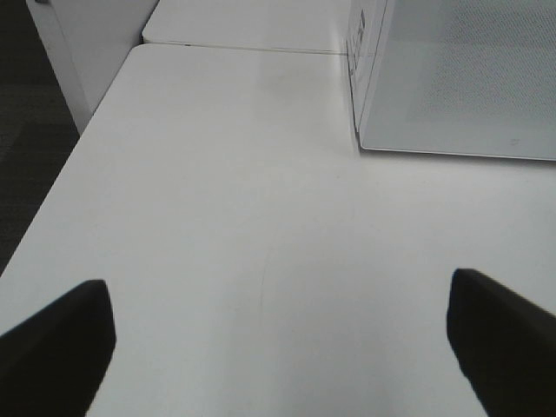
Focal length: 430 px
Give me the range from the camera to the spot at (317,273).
0.407 m

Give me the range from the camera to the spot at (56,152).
1.433 m

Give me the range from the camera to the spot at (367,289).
0.396 m

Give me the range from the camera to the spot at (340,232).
0.440 m

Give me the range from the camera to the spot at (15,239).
1.203 m

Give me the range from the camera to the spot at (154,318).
0.373 m

